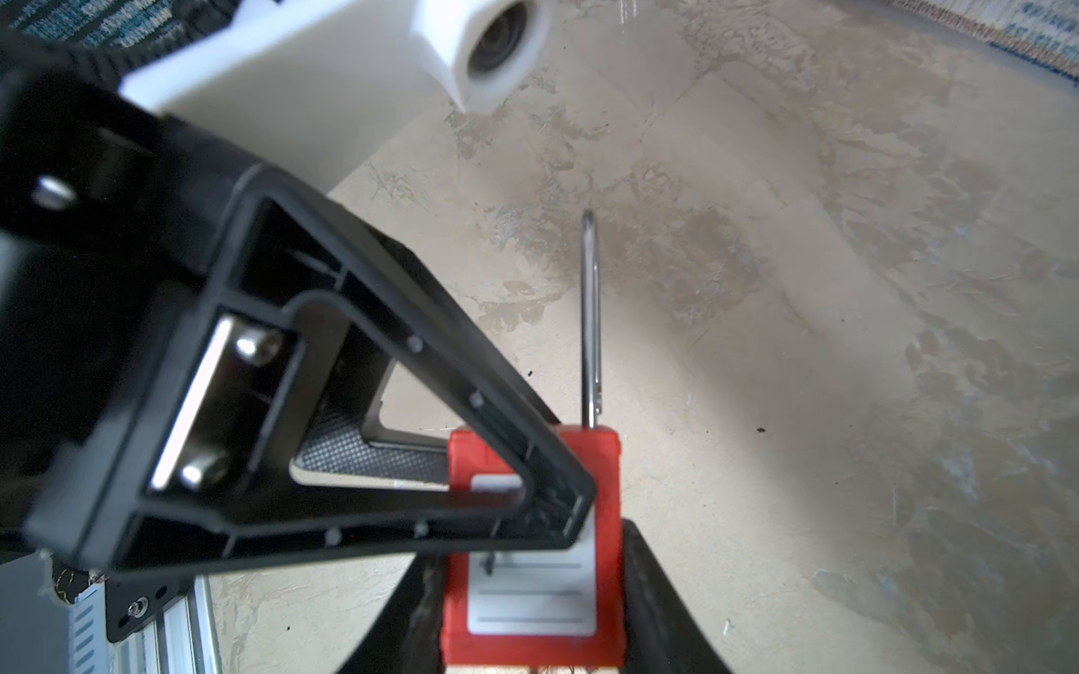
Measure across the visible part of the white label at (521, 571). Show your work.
Actual span: about 2.6 cm
Opposite edges: (468, 571), (595, 571)
Span in the image = 595 - 468 = 127 px
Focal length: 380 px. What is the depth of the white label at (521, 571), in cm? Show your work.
Distance from the camera = focal length * actual span / span in the image = 380 * 2.6 / 127 = 7.8 cm
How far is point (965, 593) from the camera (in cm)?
19.0
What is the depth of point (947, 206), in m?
0.254
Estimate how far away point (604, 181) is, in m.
0.333
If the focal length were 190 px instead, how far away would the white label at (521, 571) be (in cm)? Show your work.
Distance from the camera = focal length * actual span / span in the image = 190 * 2.6 / 127 = 3.9 cm
